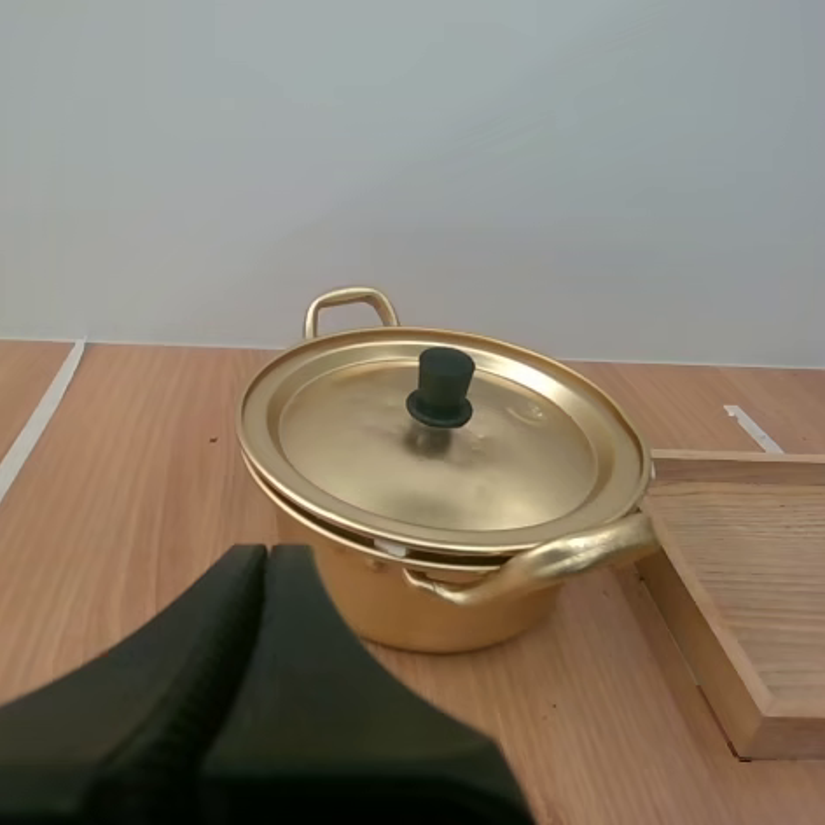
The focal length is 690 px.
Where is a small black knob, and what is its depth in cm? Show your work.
Position in the image: (437, 385)
Endpoints: (436, 426), (447, 349)
Span in pixels = √((447 − 436)² + (426 − 349)²) = 78 px
Actual span ≈ 3.2 cm
Depth = focal length × actual span / span in pixels = 690 × 3.2 / 78 = 28.3 cm
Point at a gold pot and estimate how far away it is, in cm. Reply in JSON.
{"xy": [444, 610], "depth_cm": 24.8}
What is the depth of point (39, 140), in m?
0.414
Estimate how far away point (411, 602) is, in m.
0.246
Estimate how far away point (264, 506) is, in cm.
34.9
